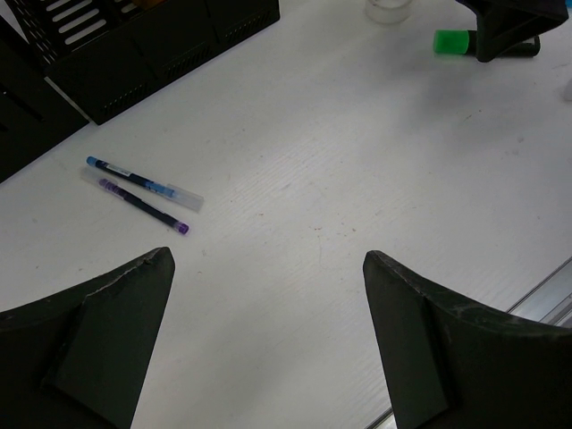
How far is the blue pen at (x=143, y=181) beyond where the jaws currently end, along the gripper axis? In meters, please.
0.175 meters in the pointing direction.
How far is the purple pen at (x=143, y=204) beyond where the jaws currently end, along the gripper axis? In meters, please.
0.152 meters in the pointing direction.
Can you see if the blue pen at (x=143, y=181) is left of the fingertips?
yes
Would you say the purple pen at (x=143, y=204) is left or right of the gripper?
I'd say left.
